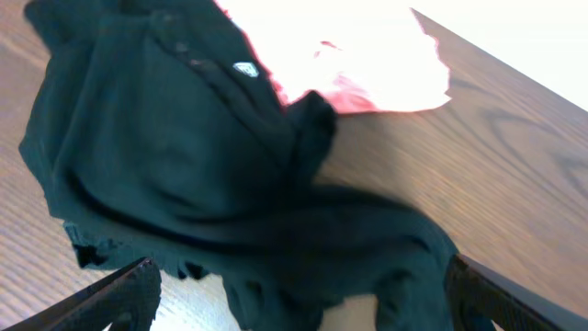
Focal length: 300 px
Which way should the wrist camera pan, left or right, to bring the black cloth @ x=172, y=159 to the middle of the image?
Answer: Left.
Suppose the image is cut in two down the middle and only the right piece is saved. Is the part of the black cloth @ x=172, y=159 in the saved piece?
Answer: No.
